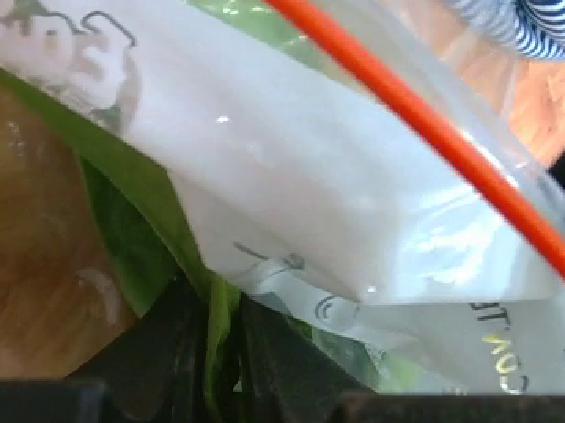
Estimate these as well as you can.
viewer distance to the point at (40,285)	0.134 m.
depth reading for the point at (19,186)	0.129 m.
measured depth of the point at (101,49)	0.084 m.
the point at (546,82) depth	0.431 m.
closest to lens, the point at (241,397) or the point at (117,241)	The point at (241,397).
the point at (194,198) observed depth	0.098 m.
